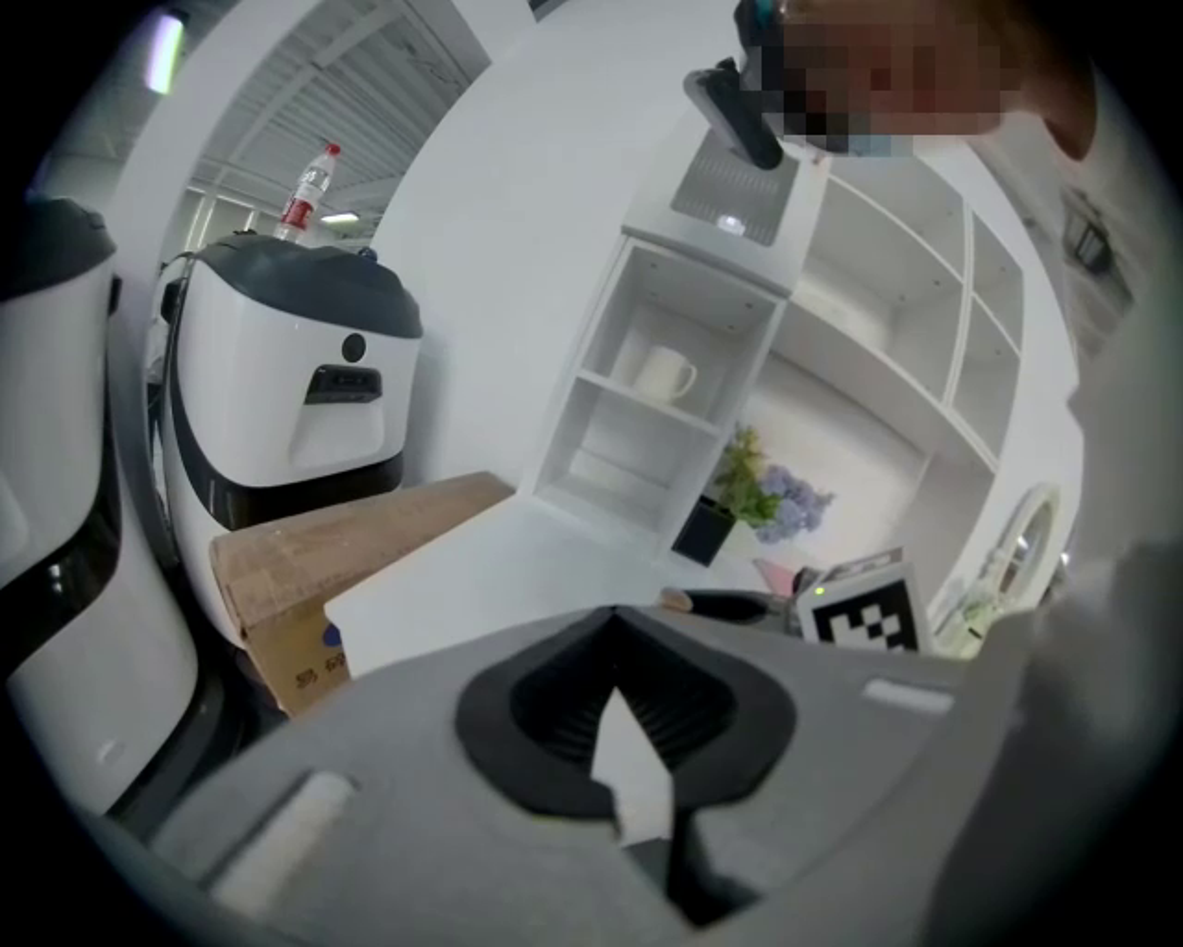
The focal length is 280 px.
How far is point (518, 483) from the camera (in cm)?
77.5
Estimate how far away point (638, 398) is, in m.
0.445
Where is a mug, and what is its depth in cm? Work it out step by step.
Pixel: (658, 380)
Edges: (644, 366), (689, 388)
Size in pixels = sqrt((689 - 644)**2 + (388 - 366)**2) = 50 px
Real size ~ 9.0 cm
Depth = focal length * real size / size in pixels = 280 * 9.0 / 50 = 50.4 cm
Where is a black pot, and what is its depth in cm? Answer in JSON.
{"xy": [708, 528], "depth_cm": 53.0}
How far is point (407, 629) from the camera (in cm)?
19.7
